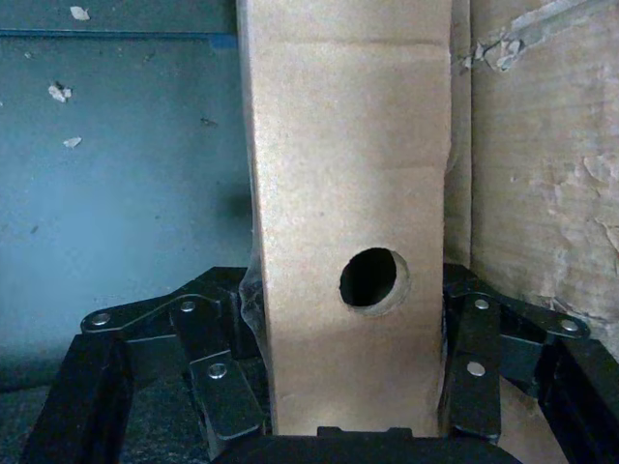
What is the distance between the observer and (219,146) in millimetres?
234

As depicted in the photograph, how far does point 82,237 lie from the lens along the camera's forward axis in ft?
0.75

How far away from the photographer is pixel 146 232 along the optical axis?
23.7 cm

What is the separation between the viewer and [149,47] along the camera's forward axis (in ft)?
0.70

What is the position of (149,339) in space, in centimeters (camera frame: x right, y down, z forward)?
(-4.0, 2.7, 10.6)

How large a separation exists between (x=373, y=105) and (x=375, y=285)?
0.167 feet

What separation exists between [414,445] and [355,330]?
4.7cm

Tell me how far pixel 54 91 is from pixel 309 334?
0.19m

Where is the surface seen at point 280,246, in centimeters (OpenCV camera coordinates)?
(-0.7, 0.4, 11.0)

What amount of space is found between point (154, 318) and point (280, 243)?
0.129ft

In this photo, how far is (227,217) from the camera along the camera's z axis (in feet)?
0.81

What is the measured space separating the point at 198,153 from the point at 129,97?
44 mm

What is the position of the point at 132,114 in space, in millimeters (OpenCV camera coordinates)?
(-92, -61, 221)

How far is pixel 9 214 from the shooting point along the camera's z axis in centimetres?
21.9

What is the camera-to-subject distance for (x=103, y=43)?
0.21 m

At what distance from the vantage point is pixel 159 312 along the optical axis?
0.11 metres

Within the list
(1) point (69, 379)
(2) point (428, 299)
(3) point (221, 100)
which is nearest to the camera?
(1) point (69, 379)

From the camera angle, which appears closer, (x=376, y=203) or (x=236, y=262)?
(x=376, y=203)

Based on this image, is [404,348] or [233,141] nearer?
[404,348]

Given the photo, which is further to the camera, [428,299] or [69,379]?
[428,299]

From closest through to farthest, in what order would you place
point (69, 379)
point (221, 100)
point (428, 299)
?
1. point (69, 379)
2. point (428, 299)
3. point (221, 100)

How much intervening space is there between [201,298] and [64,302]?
6.26 inches

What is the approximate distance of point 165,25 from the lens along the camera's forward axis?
203 mm
